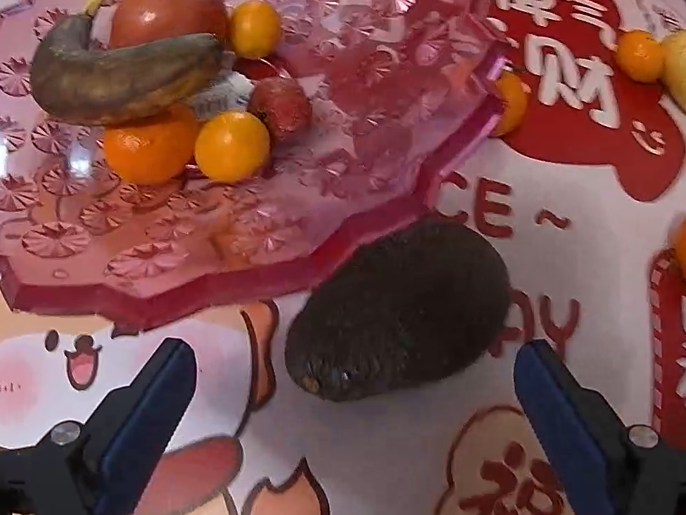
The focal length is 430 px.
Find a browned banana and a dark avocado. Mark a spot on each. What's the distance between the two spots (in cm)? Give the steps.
Browned banana: at (124, 81), depth ≈ 14.4 cm
Dark avocado: at (397, 309), depth ≈ 13.0 cm
Difference in the image plane ≈ 13.0 cm
Depth difference = 14.4 − 13.0 = 1.4 cm
Straight-line distance = √(difference in the image plane² + depth difference²) = √(13.0² + 1.4²) = 13.1 cm
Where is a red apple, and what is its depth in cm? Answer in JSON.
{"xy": [169, 15], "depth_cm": 18.3}
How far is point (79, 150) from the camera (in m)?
0.19
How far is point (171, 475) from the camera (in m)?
0.14
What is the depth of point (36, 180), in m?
0.16
